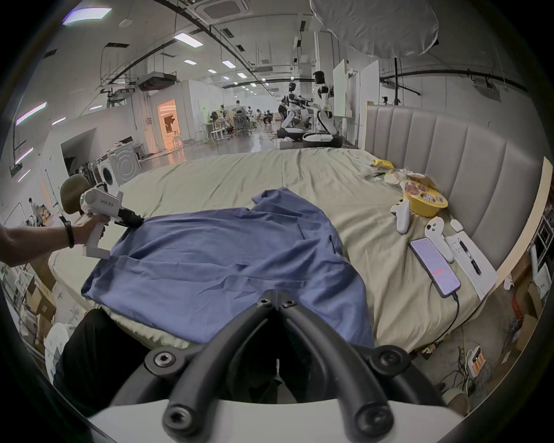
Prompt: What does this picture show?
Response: It shows a blue cloth laid out on a bed in a large workshop-like room, with a person's hand holding a white and black device at one edge of the cloth.

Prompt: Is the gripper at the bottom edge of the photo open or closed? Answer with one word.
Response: Closed

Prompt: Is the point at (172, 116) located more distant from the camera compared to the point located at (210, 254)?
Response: yes

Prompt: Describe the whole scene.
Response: A blue cloth is spread over a bed with a pale green sheet and a grey padded headboard, while a person's arm on the left holds a white and black device at the cloth's edge. A phone, white controllers and a yellow container lie near the headboard. Behind the bed is a large, bright indoor space with robotic equipment, washing-machine-like appliances and people in the distance.

